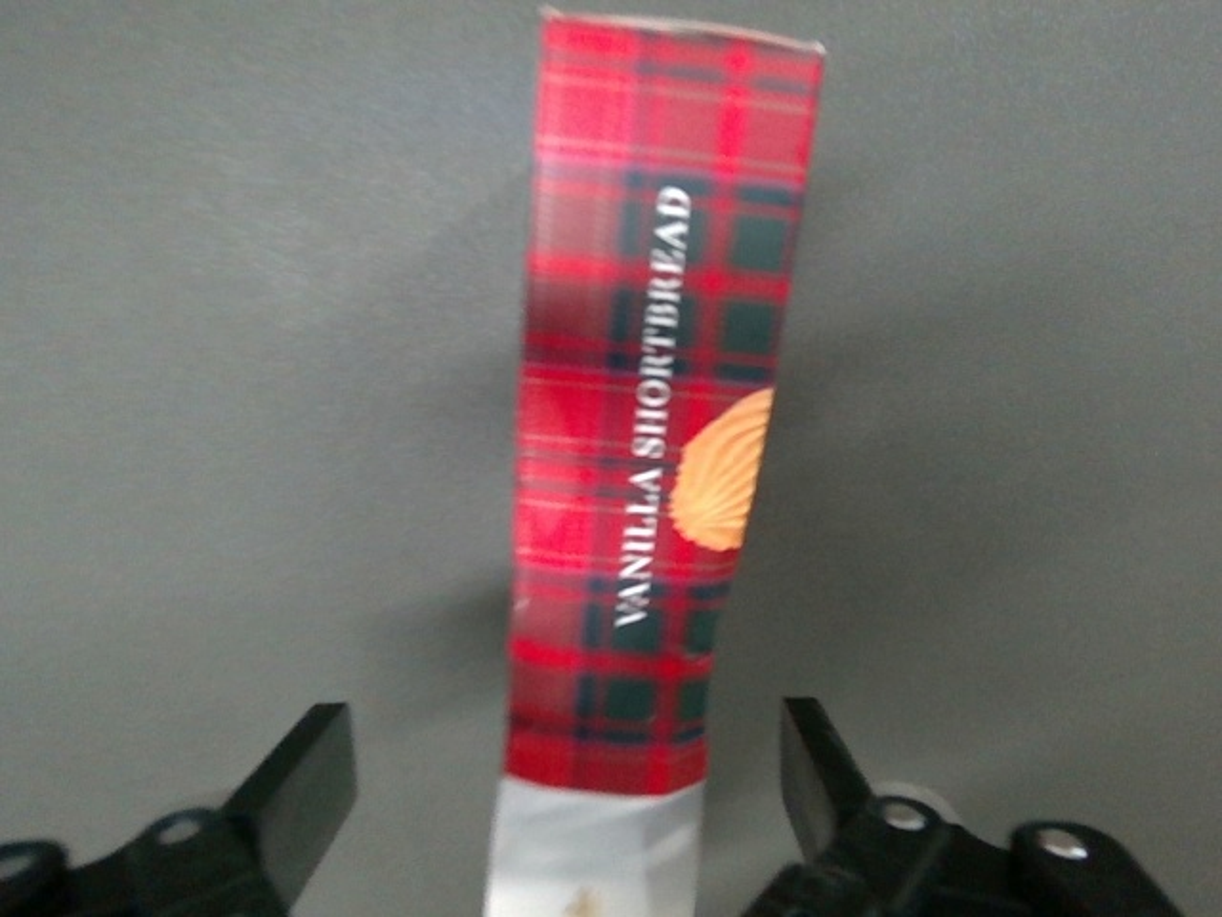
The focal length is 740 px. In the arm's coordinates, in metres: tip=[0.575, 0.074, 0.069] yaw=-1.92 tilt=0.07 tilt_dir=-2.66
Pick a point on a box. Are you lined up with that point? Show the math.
Box: at (659, 383)
Spot straight below the gripper: (561, 705)
Gap right in the image ≈ 0.018 m
Gap up in the image ≈ 0.075 m
Image right, in the arm's axes = (cos(yaw), sin(yaw)) = (cos(-1.92), sin(-1.92)) = (-0.342, -0.940)
Image up, in the arm's axes = (-sin(yaw), cos(yaw)) = (0.940, -0.342)
Move = gap right × image right + gap up × image up = 0.018 × (-0.342, -0.940) + 0.075 × (0.940, -0.342) = (0.064, -0.043) m
Goal = tip + move = (0.575, 0.074) + (0.064, -0.043) = (0.639, 0.031) m
Distance to move = √(0.064² + (-0.043)²) = 0.077 m
Lined up (within 0.02 m)? 0.077 ≥ 0.02, so no
